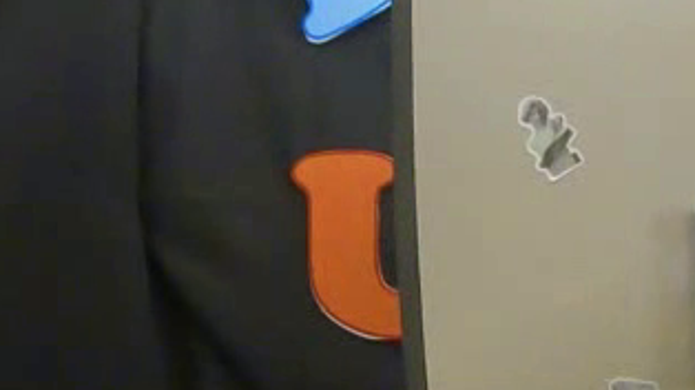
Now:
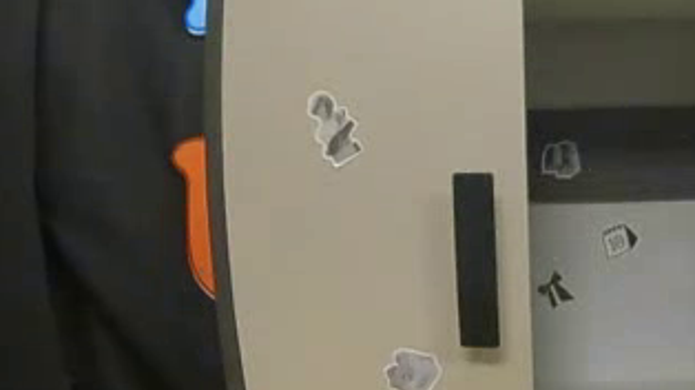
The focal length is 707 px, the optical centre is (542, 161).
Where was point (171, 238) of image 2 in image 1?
[292, 263]
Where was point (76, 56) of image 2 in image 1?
[184, 65]
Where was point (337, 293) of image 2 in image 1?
[551, 313]
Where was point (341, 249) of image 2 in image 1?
[559, 265]
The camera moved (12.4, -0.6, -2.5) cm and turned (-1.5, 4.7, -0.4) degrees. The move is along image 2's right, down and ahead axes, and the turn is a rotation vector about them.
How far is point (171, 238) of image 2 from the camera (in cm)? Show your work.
In image 1: (292, 263)
Lens distortion: too large to triangulate
Estimated depth ≈ 98.7 cm
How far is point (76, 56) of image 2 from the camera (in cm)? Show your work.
In image 1: (184, 65)
Lens distortion: too large to triangulate
Estimated depth ≈ 95.9 cm
